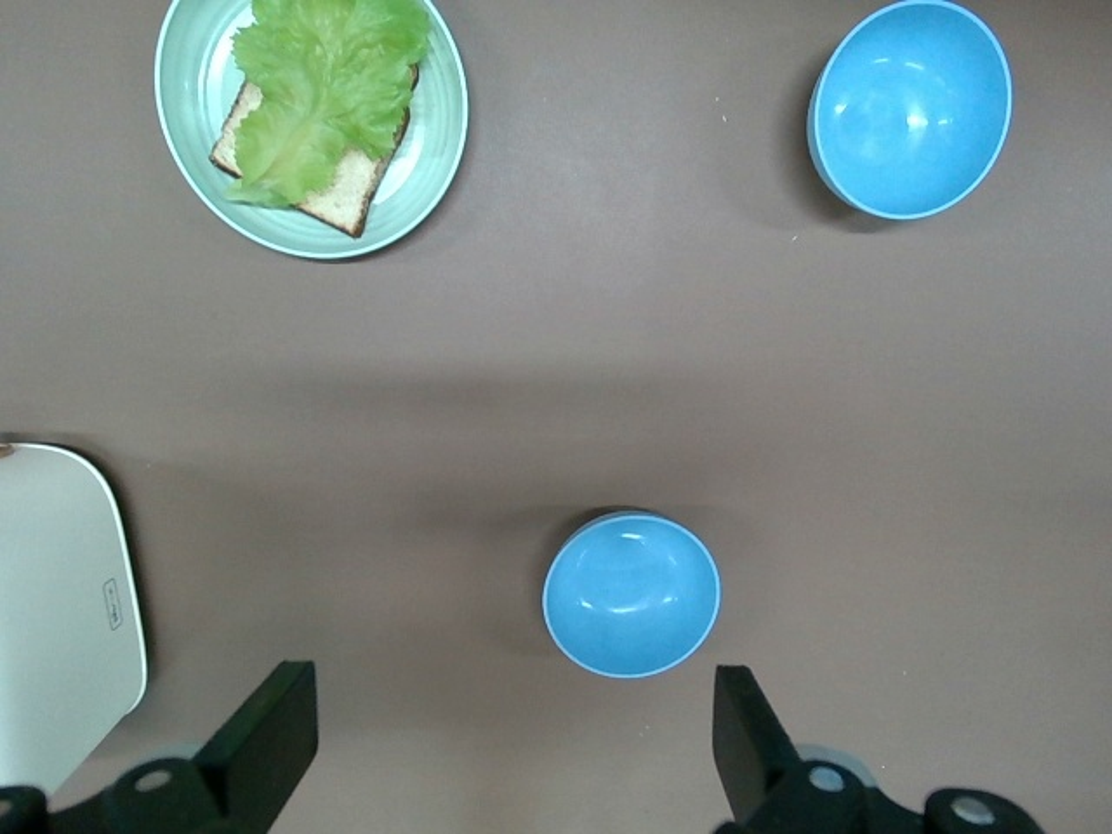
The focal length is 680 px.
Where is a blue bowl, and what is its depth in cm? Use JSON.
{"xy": [909, 117], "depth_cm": 48.4}
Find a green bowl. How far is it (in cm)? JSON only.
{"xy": [198, 79], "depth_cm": 45.3}
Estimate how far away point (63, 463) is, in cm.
48.6
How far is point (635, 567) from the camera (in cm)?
54.9
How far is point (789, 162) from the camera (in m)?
0.49
